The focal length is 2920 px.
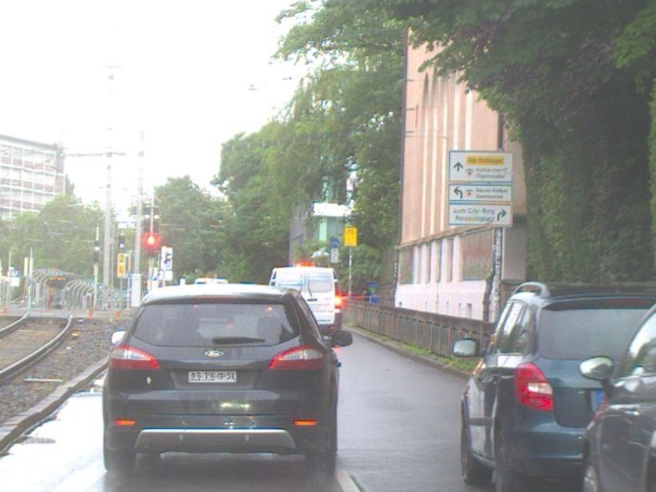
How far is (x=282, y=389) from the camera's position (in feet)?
70.5

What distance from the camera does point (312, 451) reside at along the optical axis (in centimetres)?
2224

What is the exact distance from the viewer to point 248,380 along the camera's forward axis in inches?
844

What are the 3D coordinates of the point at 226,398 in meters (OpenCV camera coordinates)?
(-0.74, 1.11, 21.33)

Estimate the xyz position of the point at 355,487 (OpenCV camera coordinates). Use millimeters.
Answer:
(191, 1691, 20532)

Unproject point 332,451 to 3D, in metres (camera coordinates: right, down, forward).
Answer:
(0.03, 1.55, 22.15)

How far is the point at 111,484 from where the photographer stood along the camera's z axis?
841 inches

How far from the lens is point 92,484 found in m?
21.3

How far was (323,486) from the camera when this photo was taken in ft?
70.1

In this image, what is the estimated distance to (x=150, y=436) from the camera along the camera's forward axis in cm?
2147

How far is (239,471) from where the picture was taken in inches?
853

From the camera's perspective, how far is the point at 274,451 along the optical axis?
2224cm

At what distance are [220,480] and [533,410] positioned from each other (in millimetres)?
3134

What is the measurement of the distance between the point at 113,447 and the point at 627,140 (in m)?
30.2
